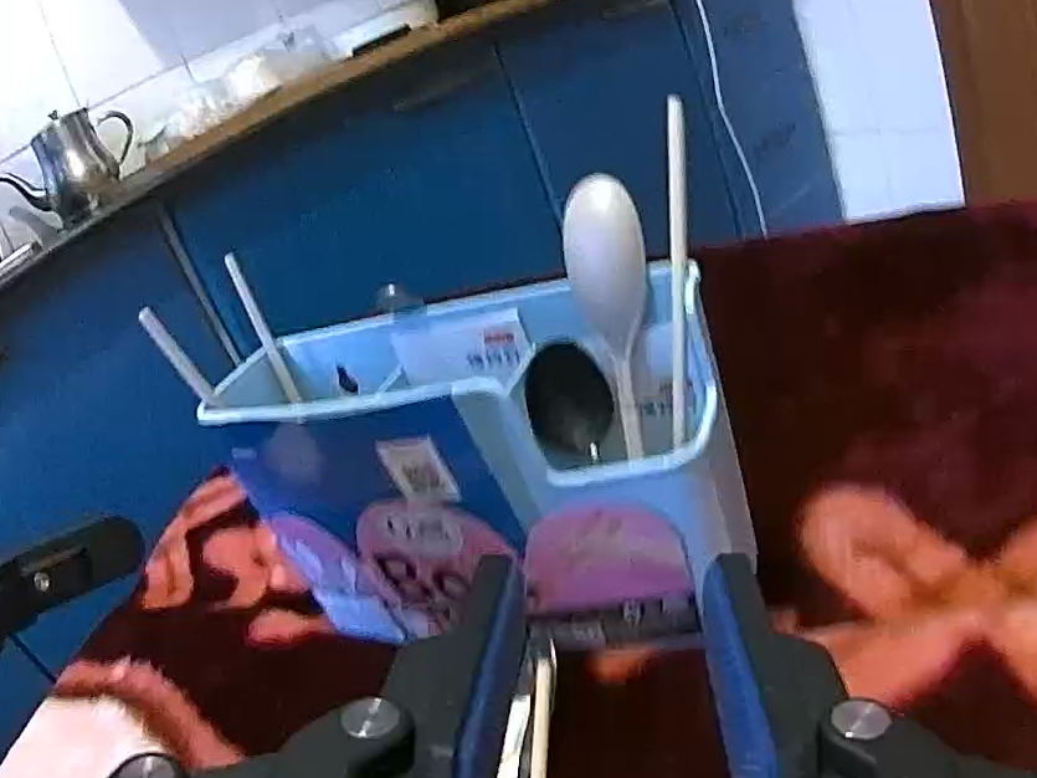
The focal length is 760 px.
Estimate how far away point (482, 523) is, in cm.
23.3
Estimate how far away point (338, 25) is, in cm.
123.4
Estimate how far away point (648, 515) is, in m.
0.23
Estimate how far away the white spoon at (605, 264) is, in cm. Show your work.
Real size ≈ 8.0 cm
Edges: (598, 174), (617, 404)
Apparent size = √((617 - 598)² + (404 - 174)²) = 231 px
Depth = focal length × real size / apparent size = 760 × 8.0 / 231 = 26.3 cm
